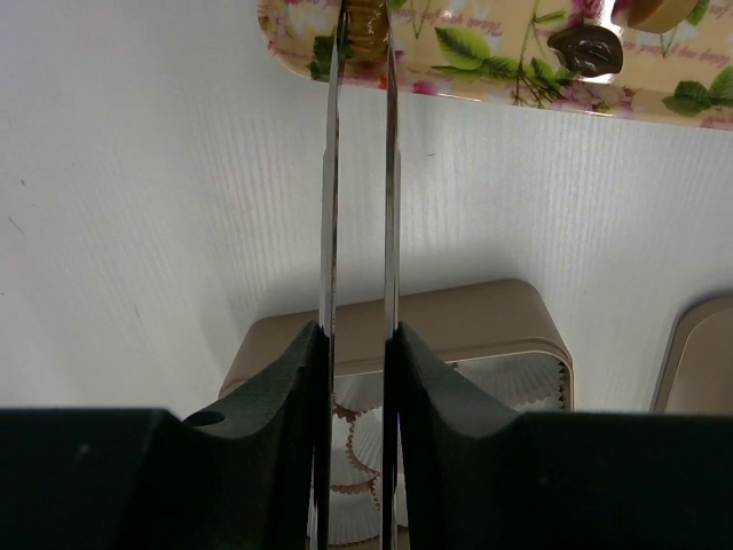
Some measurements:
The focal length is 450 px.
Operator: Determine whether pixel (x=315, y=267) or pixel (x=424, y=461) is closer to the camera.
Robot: pixel (x=424, y=461)
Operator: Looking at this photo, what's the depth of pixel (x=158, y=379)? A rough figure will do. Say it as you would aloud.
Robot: thirty-one centimetres
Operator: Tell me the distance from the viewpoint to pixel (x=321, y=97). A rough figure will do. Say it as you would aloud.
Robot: twenty-one centimetres
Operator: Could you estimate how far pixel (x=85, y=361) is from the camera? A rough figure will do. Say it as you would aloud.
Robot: thirty centimetres
